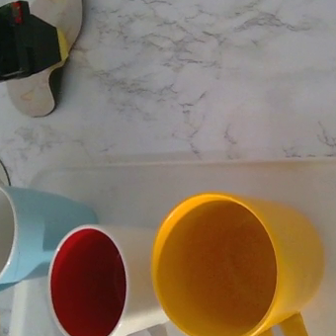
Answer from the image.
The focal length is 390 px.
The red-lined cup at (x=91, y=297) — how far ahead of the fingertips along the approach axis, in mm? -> 176
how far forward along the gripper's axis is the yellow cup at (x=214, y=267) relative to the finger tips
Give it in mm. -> 155
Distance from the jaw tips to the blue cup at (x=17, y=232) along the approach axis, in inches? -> 6.9
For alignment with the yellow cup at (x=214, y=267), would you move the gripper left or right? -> right
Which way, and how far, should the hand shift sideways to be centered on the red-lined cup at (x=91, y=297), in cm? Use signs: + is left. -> 8.1
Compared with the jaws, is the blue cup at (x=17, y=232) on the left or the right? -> left
